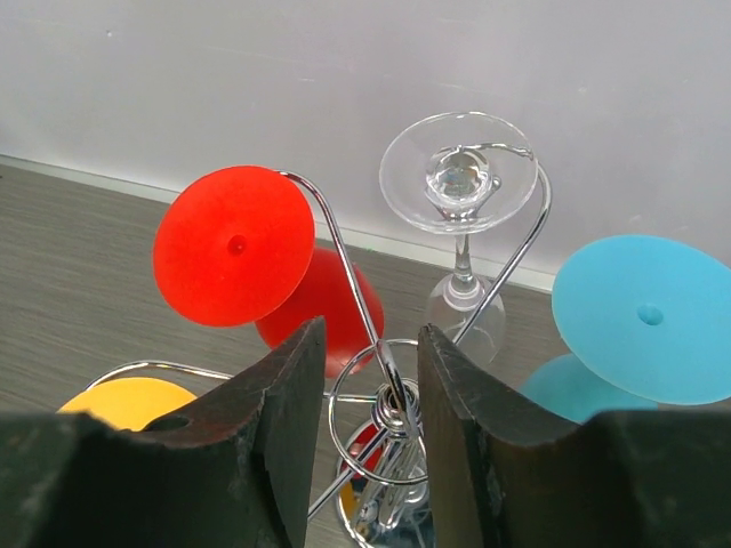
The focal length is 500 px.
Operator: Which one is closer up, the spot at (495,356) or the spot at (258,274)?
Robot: The spot at (258,274)
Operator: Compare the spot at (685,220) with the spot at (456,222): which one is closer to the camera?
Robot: The spot at (456,222)
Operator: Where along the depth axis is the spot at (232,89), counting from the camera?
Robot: 47.3 cm
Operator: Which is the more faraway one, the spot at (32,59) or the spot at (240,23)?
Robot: The spot at (32,59)
